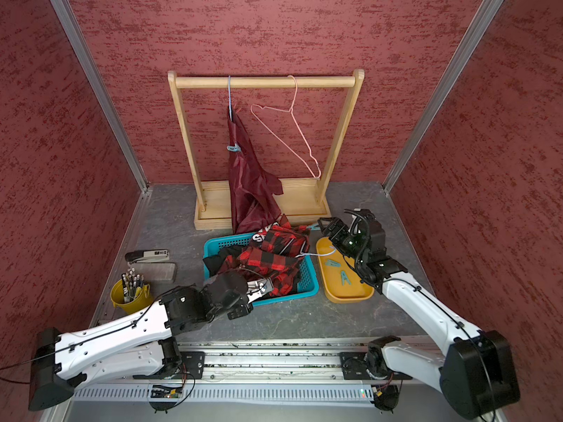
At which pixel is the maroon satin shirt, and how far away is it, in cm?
(253, 206), 95.7 cm
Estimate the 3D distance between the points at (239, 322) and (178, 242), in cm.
40.1
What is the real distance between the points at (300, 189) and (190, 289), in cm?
79.2
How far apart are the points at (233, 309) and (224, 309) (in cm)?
3.7
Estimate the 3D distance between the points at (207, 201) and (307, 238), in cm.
53.4
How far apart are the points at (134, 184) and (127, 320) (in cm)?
87.5
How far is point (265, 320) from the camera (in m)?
0.84
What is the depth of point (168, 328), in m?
0.48
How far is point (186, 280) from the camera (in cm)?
94.4
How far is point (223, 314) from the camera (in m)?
0.59
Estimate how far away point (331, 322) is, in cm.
84.0
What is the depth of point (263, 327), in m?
0.83
